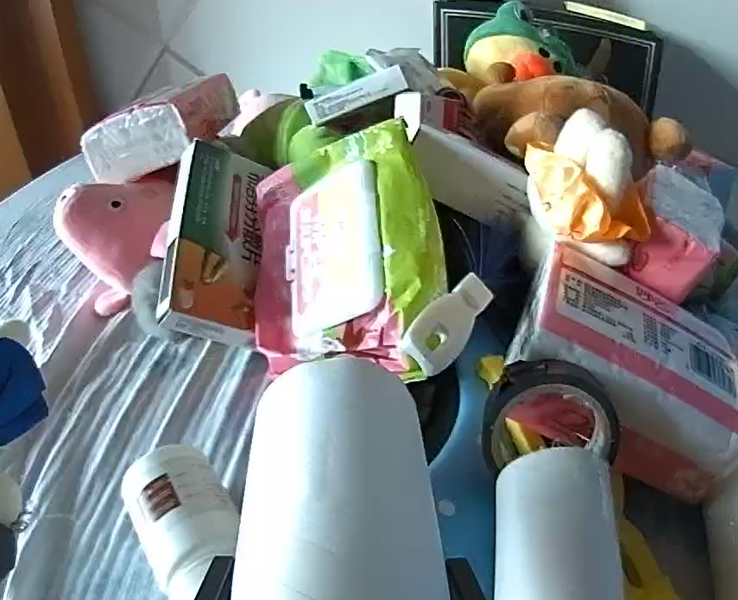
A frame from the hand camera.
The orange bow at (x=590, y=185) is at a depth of 226 mm.
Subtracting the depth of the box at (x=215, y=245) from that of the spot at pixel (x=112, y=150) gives 49 mm.
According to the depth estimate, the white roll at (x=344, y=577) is 81 mm from the camera.
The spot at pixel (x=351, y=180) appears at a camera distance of 287 mm.
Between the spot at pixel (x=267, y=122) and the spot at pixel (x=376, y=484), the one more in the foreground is the spot at pixel (x=376, y=484).
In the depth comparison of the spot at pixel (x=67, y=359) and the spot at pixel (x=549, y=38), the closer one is the spot at pixel (x=67, y=359).
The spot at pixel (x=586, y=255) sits 252 mm from the camera.
